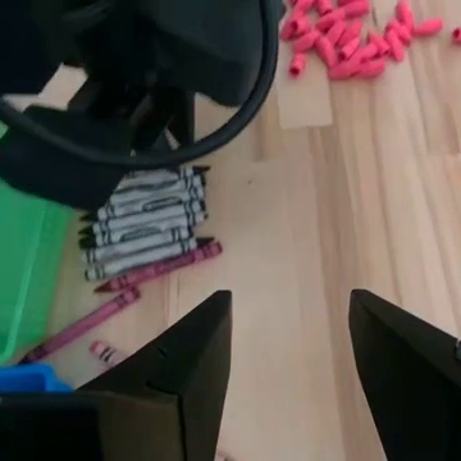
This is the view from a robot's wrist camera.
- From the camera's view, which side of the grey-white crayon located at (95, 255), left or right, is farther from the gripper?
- Left.
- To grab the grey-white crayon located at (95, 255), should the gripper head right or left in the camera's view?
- Left.
